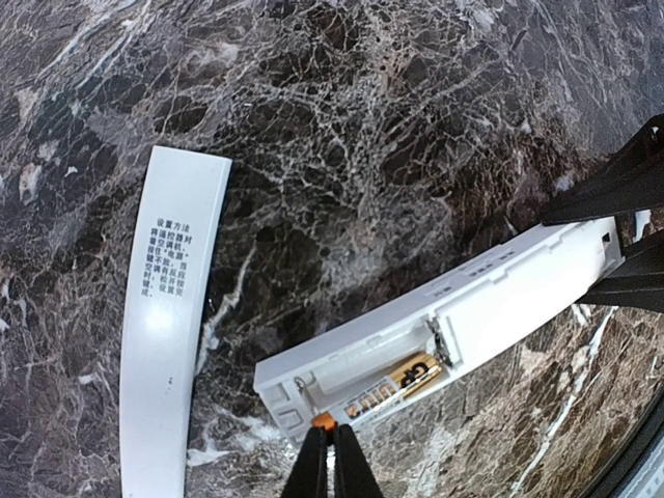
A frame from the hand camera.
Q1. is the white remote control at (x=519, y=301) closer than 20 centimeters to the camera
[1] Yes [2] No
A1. 1

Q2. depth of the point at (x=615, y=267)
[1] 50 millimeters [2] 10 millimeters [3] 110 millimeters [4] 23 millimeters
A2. 3

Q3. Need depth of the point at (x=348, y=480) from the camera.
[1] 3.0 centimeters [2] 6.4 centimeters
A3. 2

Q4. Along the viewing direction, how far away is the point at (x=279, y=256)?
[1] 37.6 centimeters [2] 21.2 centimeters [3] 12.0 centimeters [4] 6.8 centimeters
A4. 3

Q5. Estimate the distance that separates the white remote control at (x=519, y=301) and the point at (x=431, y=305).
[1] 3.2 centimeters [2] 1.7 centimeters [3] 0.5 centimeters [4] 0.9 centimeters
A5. 1

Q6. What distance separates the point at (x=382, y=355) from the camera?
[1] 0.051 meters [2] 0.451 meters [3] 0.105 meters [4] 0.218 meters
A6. 3

